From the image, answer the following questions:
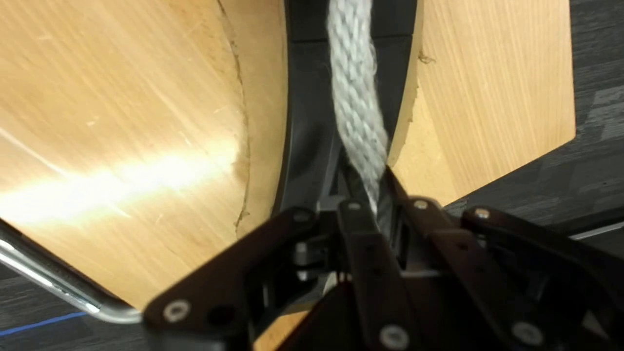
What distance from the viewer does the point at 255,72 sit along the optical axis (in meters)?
0.20

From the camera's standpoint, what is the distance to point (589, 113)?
1.45m

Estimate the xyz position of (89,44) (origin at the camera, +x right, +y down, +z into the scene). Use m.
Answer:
(-0.138, -0.082, 0.222)

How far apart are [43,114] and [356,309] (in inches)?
10.21

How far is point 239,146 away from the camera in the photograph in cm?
27.9

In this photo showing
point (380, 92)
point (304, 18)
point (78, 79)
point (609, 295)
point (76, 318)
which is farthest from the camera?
point (76, 318)

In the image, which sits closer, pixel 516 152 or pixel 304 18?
pixel 304 18

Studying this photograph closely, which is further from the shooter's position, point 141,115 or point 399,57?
point 141,115

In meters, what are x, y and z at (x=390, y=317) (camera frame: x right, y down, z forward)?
(0.015, 0.028, 0.071)

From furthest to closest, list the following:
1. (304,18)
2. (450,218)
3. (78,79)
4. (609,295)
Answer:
(78,79)
(304,18)
(450,218)
(609,295)

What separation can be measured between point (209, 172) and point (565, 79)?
1.016ft

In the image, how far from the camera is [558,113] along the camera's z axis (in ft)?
1.06

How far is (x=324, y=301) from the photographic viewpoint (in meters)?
0.09

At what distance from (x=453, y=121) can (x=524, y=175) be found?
150.4 cm

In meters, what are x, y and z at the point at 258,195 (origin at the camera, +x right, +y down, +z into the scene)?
(-0.037, 0.012, 0.240)

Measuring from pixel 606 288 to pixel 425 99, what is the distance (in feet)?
0.73

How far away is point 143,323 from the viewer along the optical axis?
0.08m

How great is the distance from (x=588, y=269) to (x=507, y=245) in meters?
0.02

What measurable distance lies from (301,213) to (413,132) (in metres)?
0.21

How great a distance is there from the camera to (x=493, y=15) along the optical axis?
0.26m

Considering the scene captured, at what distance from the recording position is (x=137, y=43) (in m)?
0.23

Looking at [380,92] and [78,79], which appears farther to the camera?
[78,79]

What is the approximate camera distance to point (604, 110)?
1.46 meters
